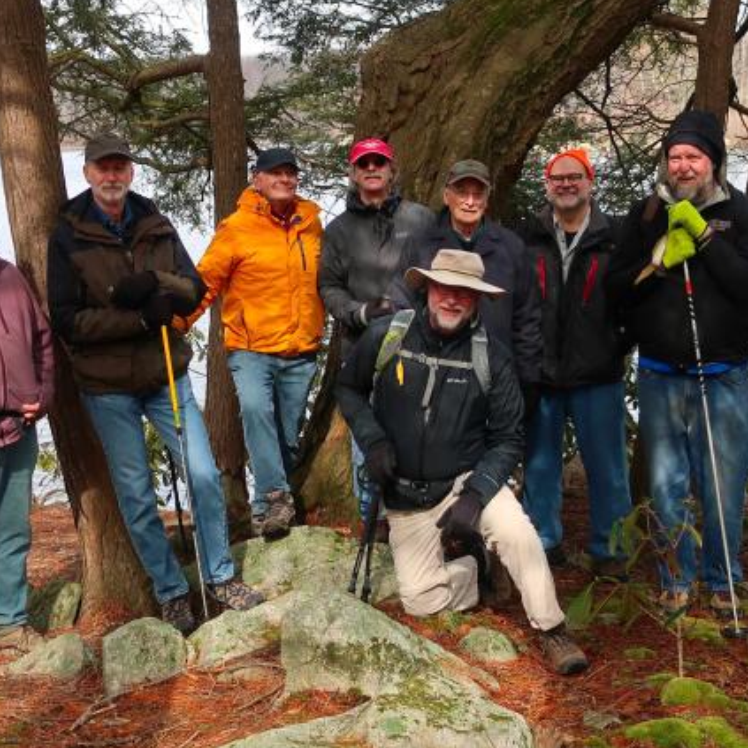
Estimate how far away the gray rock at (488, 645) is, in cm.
444.5
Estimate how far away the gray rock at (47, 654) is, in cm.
465.6
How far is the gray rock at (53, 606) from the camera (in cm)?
543.0
